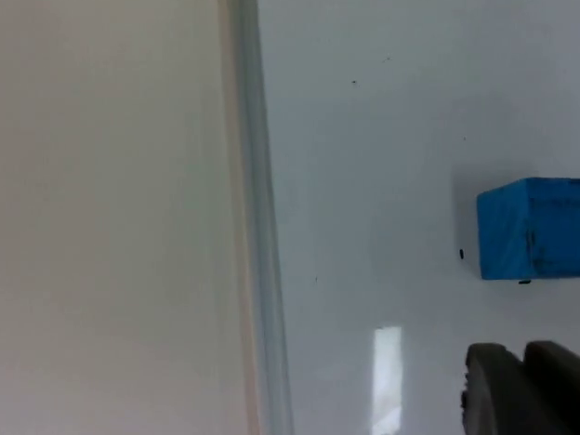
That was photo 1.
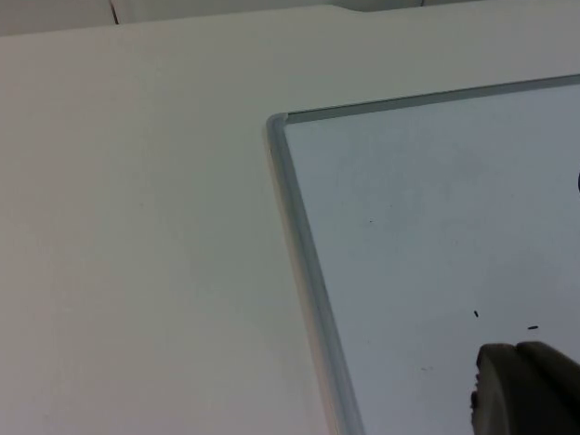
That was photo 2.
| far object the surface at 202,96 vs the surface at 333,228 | surface at 202,96 |
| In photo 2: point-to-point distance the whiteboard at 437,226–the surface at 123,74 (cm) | 37.5 |
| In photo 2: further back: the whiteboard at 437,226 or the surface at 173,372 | whiteboard at 437,226 |
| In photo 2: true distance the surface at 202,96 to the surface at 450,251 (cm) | 30.5 |
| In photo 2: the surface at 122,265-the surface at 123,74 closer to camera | surface at 122,265 |
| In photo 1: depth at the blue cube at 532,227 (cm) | 28.1 |
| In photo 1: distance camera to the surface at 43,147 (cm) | 29.6 |
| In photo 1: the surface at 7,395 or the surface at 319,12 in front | surface at 7,395 |
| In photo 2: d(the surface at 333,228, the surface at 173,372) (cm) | 17.7 |
